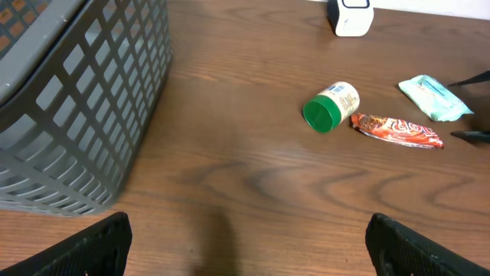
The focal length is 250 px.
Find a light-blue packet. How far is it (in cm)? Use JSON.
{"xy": [441, 106], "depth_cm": 49.2}
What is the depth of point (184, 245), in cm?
35.2
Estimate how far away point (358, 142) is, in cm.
46.7
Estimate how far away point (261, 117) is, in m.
0.48
